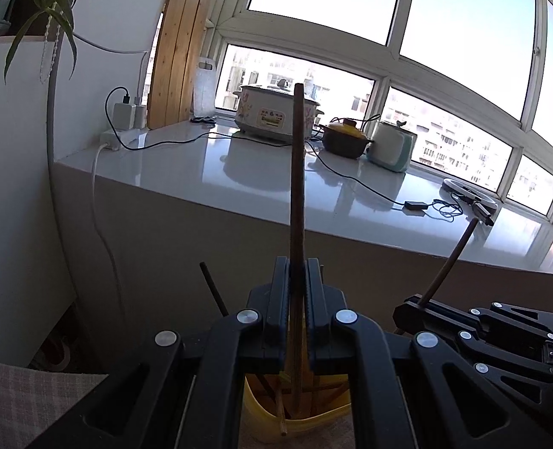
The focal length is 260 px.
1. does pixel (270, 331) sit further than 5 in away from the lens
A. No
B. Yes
A. No
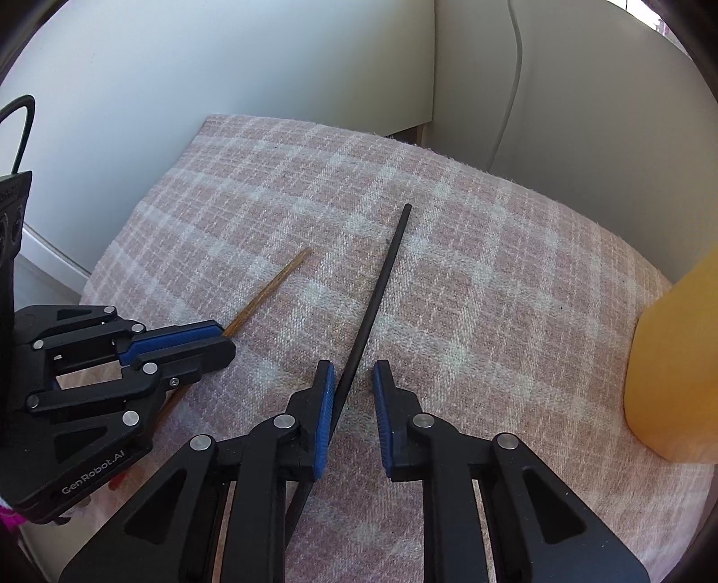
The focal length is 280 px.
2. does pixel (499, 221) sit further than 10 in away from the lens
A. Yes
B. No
B. No
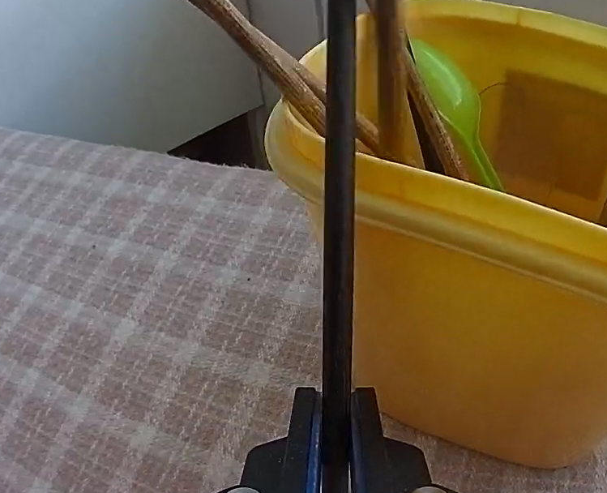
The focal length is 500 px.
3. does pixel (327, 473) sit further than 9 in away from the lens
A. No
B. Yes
A. No
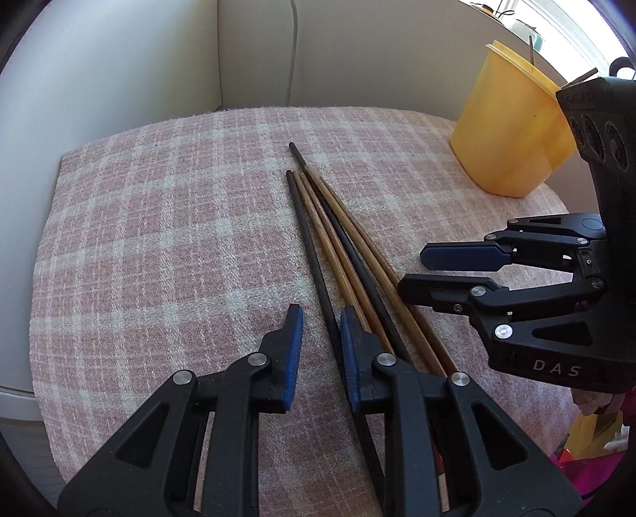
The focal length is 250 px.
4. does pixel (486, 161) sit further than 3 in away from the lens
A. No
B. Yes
B. Yes
